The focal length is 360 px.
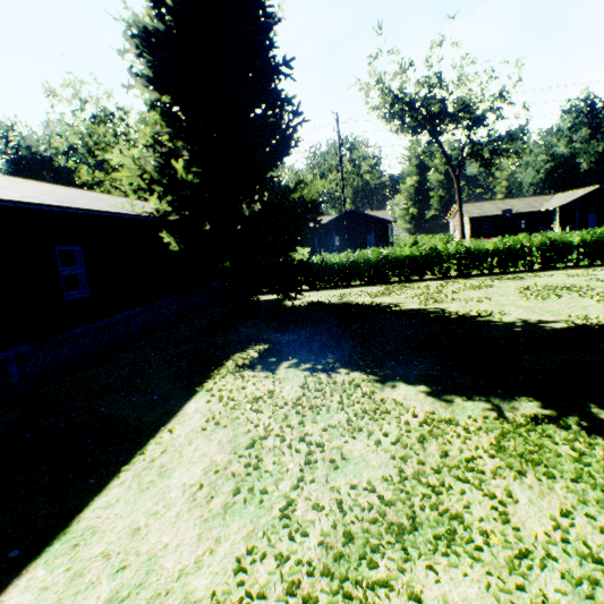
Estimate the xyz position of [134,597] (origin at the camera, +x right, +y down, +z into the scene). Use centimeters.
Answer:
(-150, 267, 344)

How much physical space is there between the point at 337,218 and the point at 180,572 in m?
45.3

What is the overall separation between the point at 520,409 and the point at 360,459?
288 centimetres

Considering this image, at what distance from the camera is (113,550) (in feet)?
13.2

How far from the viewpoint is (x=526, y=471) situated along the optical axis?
4.28 meters

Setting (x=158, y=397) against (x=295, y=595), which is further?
(x=158, y=397)

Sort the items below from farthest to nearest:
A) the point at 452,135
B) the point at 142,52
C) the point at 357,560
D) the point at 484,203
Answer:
1. the point at 484,203
2. the point at 452,135
3. the point at 142,52
4. the point at 357,560

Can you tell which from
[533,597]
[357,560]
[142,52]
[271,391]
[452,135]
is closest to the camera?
[533,597]

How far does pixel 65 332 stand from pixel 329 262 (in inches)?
605

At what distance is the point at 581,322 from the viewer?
9.86m

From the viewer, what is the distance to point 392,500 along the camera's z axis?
161 inches

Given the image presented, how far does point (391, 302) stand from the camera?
638 inches

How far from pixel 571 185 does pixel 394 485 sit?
75558 mm

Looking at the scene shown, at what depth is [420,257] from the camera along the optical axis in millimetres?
22379

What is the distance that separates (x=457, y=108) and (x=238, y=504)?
136ft

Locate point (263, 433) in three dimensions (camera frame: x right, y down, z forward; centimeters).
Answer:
(-61, 215, 604)

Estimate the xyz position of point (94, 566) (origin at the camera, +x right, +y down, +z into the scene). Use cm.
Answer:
(-207, 266, 386)

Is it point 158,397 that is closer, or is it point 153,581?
point 153,581

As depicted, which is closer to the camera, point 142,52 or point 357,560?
point 357,560

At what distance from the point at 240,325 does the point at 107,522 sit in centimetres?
1028

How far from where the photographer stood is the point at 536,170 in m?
63.3

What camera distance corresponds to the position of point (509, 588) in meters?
2.94

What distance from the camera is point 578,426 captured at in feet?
16.7
